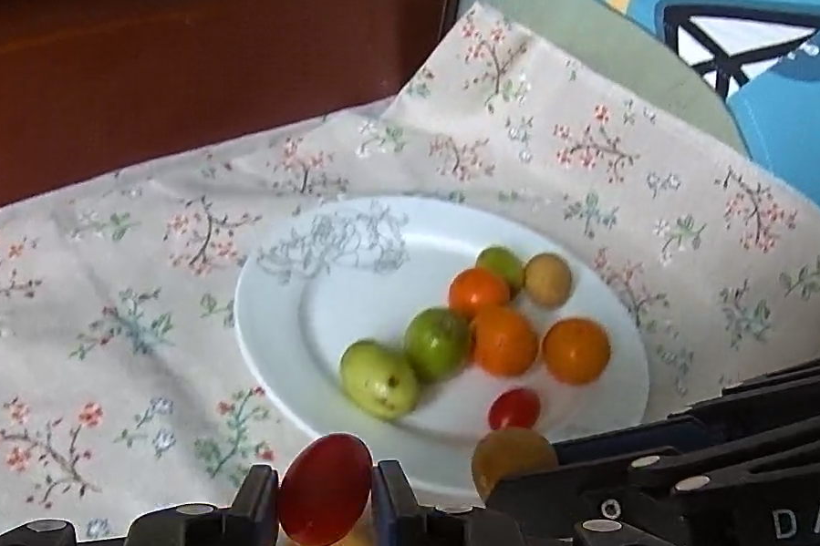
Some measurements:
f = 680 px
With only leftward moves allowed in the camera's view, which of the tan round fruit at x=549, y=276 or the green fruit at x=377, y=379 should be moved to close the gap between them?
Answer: the tan round fruit
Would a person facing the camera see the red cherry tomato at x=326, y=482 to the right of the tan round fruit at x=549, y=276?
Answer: yes
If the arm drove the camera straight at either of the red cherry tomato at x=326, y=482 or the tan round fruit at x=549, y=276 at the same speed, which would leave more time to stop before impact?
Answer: the tan round fruit
